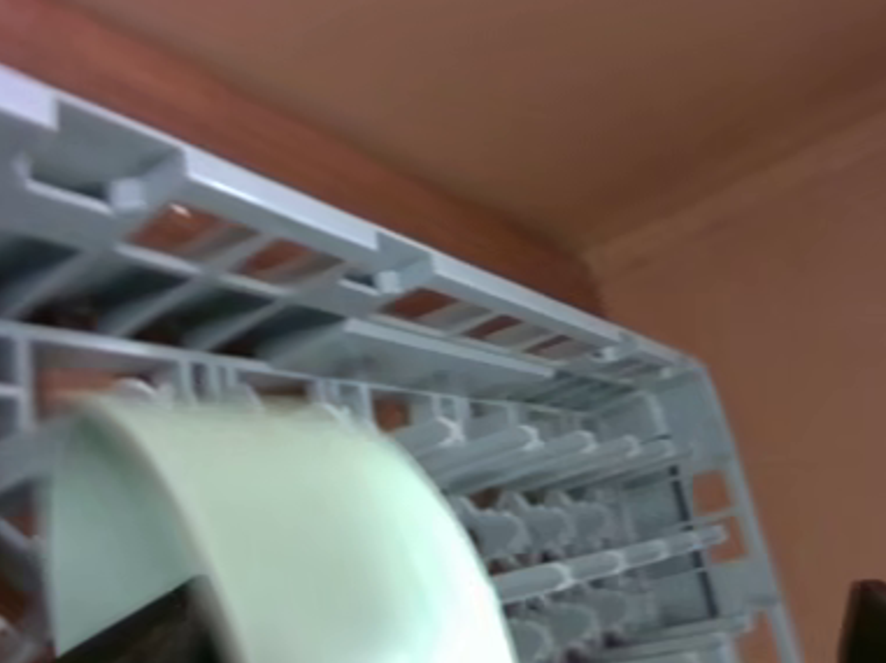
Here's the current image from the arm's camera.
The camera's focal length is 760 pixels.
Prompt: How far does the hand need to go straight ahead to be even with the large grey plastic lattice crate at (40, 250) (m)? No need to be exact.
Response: 0.10 meters

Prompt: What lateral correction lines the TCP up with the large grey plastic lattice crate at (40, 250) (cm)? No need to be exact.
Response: left 12 centimeters

